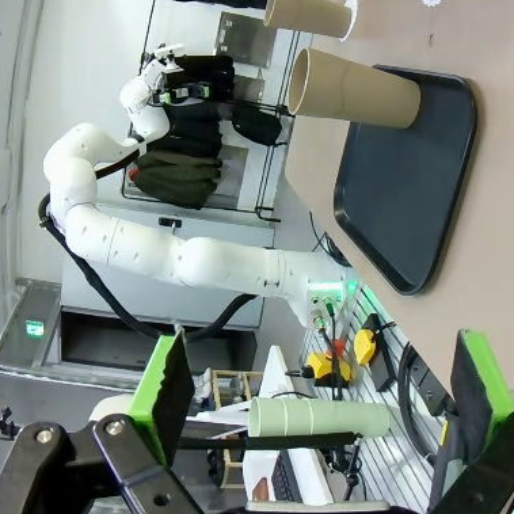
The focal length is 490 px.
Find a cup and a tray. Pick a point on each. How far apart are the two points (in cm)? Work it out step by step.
Cup: pixel (331, 86), depth: about 56.8 cm
Tray: pixel (398, 187), depth: about 64.8 cm
Gap across the image: about 14.8 cm
Depth gap = 64.8 - 56.8 = 8.0 cm
Distance = sqrt(gap across the image^2 + depth gap^2) = sqrt(14.8^2 + 8.0^2) = 16.8 cm
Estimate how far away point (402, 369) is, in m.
0.823
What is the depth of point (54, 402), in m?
3.199
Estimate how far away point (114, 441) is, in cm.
8.9
